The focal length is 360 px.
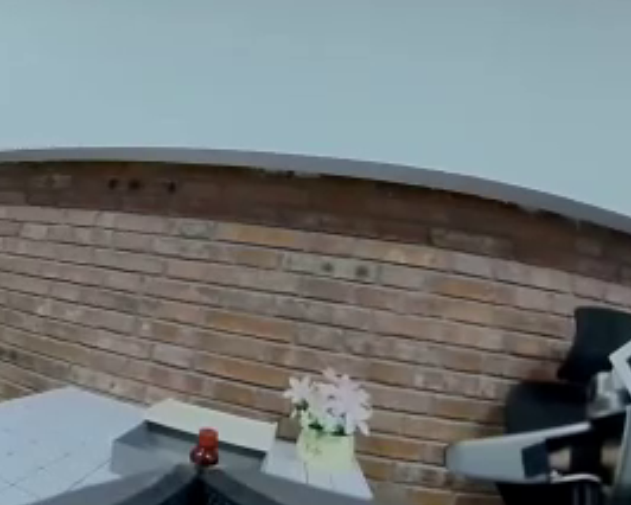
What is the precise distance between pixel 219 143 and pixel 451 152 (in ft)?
1.755

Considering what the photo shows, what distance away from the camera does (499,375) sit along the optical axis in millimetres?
897

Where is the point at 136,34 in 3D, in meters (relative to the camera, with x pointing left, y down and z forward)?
(0.477, -0.672, 0.898)

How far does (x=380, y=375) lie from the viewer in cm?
87.7

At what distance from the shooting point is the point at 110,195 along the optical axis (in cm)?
93.1

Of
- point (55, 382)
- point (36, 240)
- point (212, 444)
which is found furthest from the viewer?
point (36, 240)

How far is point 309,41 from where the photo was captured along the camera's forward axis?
89.5 cm

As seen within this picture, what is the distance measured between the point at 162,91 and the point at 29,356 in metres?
0.883

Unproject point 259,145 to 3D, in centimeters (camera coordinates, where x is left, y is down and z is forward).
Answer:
(12.1, -25.1, 83.1)

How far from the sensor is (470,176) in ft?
2.777

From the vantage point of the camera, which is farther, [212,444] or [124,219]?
[124,219]

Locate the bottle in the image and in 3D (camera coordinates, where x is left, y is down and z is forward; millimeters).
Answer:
[202,449], at (150, 292, 462)

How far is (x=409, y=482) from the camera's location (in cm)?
82.7

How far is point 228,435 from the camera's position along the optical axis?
0.582m

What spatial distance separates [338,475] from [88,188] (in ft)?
3.361

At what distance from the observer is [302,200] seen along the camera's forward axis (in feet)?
3.139

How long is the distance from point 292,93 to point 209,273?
0.497 m

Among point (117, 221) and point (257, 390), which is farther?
point (117, 221)
